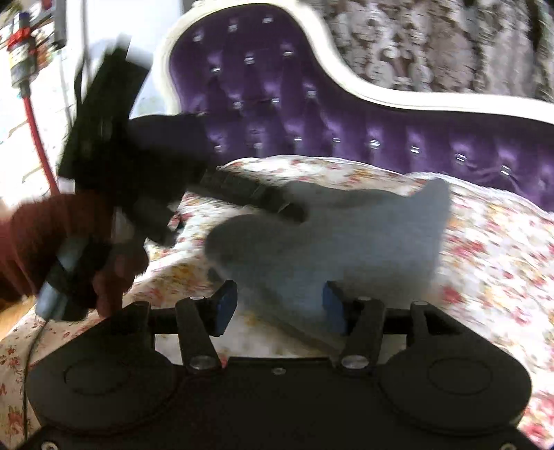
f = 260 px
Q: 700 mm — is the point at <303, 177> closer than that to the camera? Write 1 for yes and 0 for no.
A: 1
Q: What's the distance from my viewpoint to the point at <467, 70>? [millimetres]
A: 329 mm
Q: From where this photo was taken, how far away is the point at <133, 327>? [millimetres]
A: 70 mm
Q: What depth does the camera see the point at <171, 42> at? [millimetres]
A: 530 mm
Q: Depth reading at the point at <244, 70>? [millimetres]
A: 556 mm
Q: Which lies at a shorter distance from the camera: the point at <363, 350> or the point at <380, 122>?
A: The point at <363, 350>
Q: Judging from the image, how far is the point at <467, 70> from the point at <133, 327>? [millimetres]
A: 590 mm
